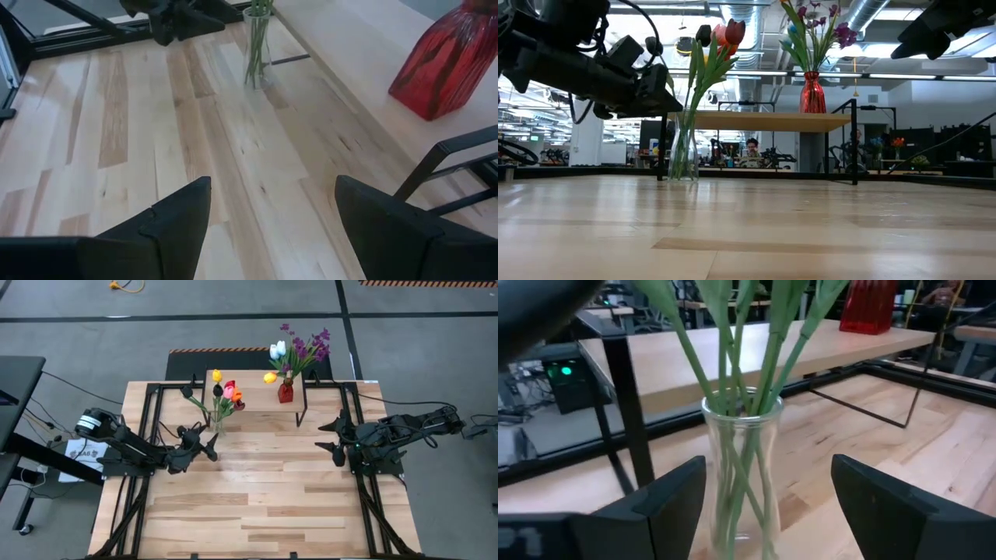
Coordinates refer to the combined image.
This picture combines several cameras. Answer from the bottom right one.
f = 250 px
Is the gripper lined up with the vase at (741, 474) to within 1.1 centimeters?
No

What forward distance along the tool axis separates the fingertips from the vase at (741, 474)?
3.0 centimeters

